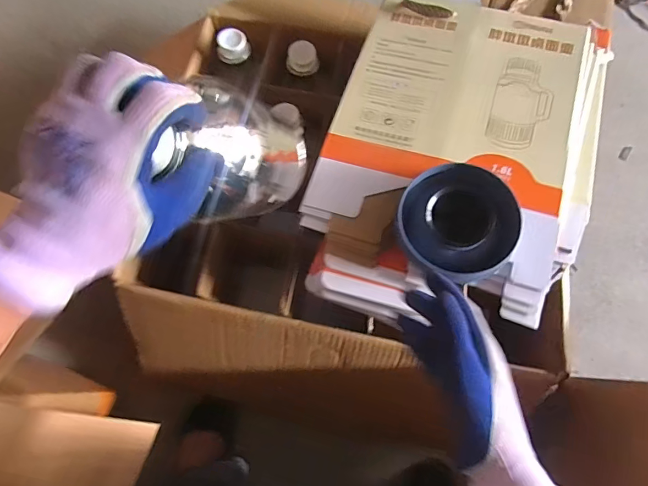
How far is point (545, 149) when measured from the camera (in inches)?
19.80

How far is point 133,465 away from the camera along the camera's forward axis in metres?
0.582

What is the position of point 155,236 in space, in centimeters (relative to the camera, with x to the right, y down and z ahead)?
(-10.3, -0.4, 25.4)

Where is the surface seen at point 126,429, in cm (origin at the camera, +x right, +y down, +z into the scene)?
(-27.6, 26.1, 57.9)

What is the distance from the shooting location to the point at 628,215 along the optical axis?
0.852m

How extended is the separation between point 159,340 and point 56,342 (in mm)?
329

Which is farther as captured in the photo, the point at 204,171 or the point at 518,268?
the point at 518,268

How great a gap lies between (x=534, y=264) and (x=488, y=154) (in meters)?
0.141

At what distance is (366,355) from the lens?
55.1cm

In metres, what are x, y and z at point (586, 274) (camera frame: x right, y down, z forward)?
(0.504, 0.060, 0.796)

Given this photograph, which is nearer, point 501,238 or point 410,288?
point 410,288

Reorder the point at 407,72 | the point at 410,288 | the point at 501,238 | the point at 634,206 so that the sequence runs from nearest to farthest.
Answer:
the point at 410,288 → the point at 501,238 → the point at 407,72 → the point at 634,206

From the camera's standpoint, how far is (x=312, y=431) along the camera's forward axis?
71.5 centimetres

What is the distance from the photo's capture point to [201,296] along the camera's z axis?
57.7cm

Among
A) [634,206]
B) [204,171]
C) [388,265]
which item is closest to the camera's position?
[204,171]

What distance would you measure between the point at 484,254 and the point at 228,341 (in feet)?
1.189

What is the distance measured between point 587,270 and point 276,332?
62.7cm

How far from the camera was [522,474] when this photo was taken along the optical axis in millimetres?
256

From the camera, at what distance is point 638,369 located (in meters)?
0.765

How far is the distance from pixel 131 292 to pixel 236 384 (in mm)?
268

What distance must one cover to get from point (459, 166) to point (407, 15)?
0.915ft

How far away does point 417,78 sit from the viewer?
0.552 metres
